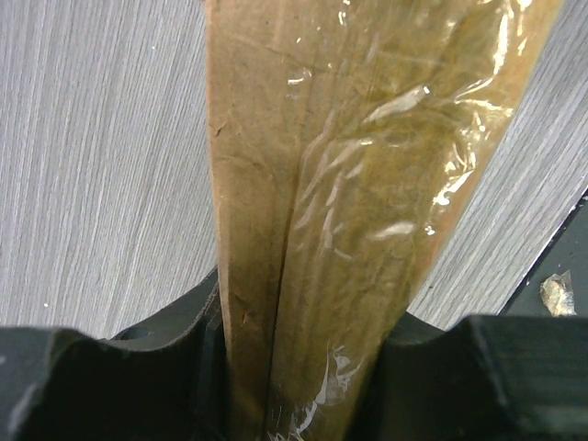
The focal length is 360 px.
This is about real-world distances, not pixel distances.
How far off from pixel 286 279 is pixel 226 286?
0.50 inches

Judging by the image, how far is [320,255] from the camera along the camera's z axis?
6.7 centimetres

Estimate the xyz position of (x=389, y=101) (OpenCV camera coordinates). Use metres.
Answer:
(0.016, -0.020, 0.060)

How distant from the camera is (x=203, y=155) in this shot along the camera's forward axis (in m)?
0.224

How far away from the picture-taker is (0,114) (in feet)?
0.828

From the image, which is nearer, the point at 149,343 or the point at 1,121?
the point at 149,343

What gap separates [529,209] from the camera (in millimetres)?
188

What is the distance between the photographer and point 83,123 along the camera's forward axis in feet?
0.782

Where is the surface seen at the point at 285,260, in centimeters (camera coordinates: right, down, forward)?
(-0.2, 0.7, 7.0)

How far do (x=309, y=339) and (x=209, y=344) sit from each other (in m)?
0.021

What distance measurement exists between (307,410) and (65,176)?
0.250 m

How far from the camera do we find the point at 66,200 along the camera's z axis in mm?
256

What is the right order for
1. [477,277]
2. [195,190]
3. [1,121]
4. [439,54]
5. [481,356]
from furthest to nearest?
[1,121] > [195,190] > [477,277] > [439,54] > [481,356]

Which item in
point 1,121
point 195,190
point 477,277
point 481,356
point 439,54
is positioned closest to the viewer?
point 481,356

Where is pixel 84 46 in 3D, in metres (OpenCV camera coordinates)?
(-0.132, -0.111, 0.225)

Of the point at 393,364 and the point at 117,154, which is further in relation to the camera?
the point at 117,154

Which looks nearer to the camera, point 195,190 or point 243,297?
point 243,297

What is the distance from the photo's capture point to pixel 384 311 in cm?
7.0

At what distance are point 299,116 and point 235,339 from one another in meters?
0.048

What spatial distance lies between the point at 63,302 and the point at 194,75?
20.5cm

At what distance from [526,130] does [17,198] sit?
33.7 cm

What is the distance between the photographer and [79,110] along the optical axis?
237 mm

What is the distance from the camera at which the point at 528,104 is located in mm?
177
